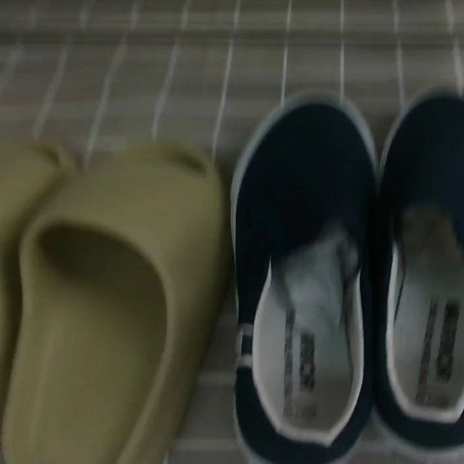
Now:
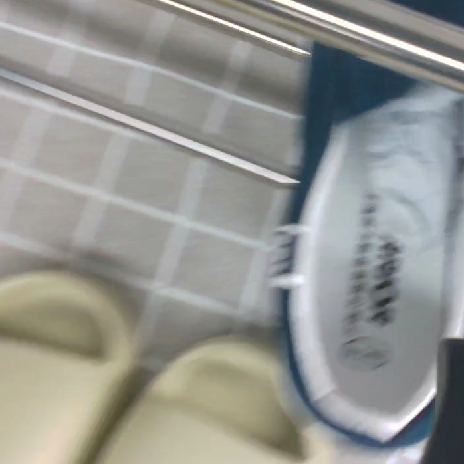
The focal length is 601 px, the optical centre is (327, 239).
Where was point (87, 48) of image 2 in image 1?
out of view
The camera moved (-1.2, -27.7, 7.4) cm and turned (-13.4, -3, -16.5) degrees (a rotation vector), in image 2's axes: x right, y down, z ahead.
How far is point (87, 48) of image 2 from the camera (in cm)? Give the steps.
Same point in image 1: out of view, so can't triangulate
Estimated depth ≈ 38.7 cm
